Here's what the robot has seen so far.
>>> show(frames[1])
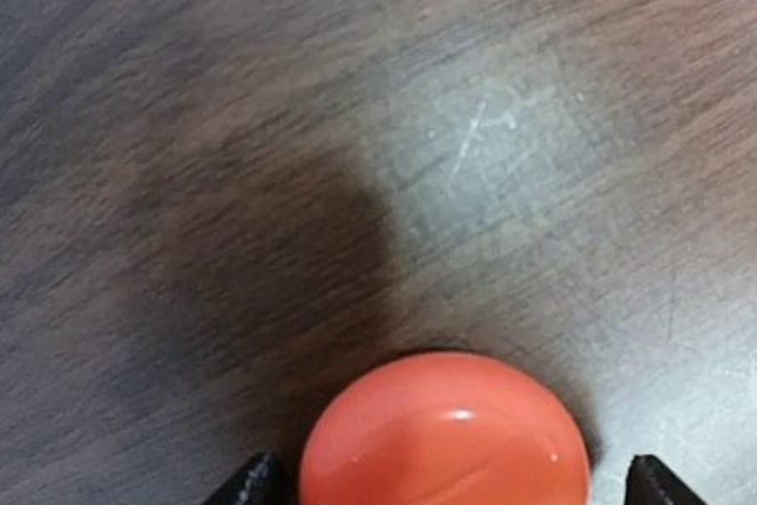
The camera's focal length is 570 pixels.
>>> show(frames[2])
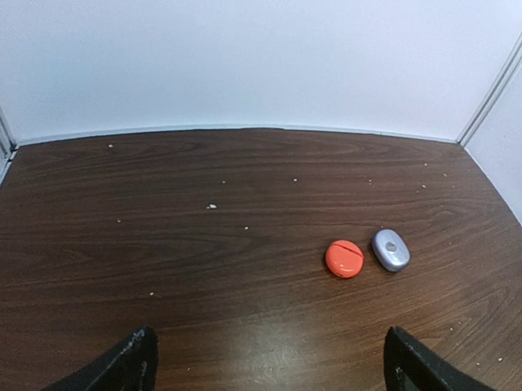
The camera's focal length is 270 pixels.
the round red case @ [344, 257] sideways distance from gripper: 9 cm right.
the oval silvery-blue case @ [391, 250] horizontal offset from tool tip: 16 cm right.
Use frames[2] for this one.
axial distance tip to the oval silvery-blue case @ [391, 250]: 22 cm.
